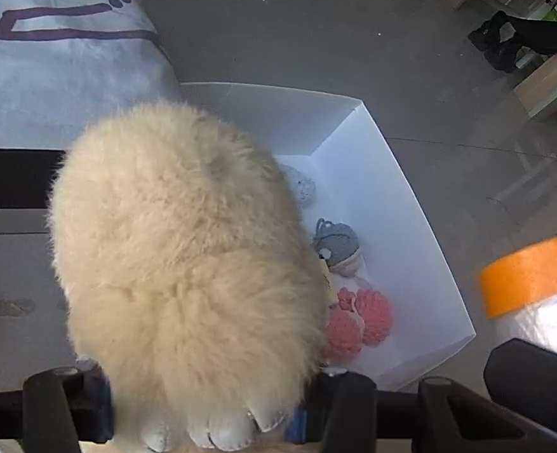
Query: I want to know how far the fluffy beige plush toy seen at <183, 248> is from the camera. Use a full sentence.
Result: In this image, the depth of the fluffy beige plush toy seen at <183, 248> is roughly 0.110 m.
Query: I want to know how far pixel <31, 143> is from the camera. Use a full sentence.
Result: In this image, the depth of pixel <31, 143> is roughly 0.240 m.
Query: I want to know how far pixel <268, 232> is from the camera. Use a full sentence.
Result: In this image, the depth of pixel <268, 232> is roughly 0.121 m.
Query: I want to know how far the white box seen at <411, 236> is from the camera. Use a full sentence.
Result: In this image, the depth of the white box seen at <411, 236> is roughly 0.527 m.
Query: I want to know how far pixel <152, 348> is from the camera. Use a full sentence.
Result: In this image, the depth of pixel <152, 348> is roughly 0.103 m.
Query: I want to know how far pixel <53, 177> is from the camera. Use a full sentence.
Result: In this image, the depth of pixel <53, 177> is roughly 0.186 m.
